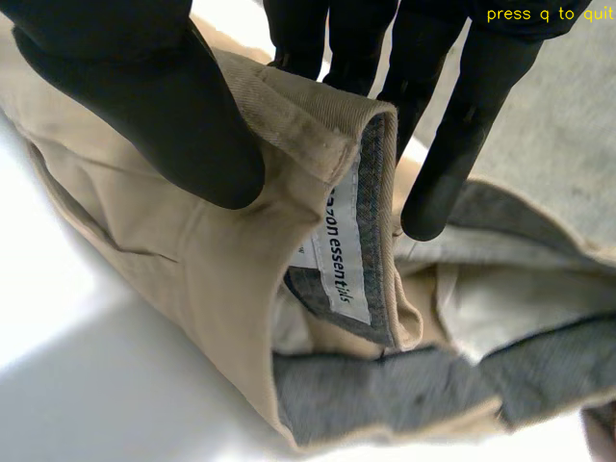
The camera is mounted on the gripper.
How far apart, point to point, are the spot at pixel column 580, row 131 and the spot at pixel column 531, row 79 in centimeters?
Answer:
11.2 cm
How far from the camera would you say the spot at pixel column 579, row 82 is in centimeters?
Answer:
57.4 cm
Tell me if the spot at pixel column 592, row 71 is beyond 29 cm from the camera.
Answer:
yep
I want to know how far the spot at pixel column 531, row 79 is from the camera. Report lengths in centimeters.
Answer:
60.4 cm
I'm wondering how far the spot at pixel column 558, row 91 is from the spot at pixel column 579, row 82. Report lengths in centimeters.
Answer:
2.8 cm
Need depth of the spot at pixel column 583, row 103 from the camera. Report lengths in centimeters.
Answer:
58.0 cm
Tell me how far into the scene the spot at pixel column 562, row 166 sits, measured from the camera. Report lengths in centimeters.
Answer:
61.9 cm
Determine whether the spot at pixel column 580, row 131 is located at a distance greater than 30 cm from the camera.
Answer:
yep
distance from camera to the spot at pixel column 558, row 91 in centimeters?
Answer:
59.1 cm
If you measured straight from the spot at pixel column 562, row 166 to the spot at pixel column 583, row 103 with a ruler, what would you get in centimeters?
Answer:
10.0 cm
